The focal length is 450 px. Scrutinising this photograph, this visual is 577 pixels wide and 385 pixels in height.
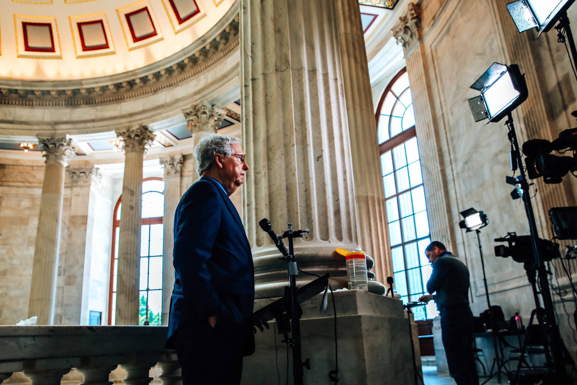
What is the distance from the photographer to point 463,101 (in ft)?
31.8

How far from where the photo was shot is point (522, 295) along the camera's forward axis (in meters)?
7.63

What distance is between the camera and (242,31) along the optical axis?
13.5 ft

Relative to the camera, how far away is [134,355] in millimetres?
2586

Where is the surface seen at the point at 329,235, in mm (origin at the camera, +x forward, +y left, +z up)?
(3097, -283, -291)

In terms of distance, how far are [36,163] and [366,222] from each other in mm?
17044

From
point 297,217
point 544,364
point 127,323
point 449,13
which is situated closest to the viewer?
point 297,217

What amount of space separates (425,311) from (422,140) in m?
4.78

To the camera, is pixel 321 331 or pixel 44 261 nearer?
pixel 321 331

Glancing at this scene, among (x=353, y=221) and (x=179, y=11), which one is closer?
(x=353, y=221)

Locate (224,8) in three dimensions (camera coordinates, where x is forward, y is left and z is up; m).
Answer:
(14.77, 2.04, 5.88)

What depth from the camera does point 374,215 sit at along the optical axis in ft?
19.8

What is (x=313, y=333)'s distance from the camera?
100 inches

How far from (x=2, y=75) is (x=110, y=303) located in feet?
31.3

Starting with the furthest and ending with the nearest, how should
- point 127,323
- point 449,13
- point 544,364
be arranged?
point 127,323
point 449,13
point 544,364

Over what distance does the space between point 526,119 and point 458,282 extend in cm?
404

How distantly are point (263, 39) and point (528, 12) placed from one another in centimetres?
196

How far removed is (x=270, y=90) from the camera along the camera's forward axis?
3452 mm

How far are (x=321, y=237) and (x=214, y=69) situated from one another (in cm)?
1175

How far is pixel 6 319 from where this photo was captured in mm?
16750

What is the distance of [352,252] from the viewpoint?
9.61ft

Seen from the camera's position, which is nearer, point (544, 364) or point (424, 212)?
point (544, 364)

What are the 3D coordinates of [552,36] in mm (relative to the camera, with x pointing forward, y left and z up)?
(7114, -4192, 2467)
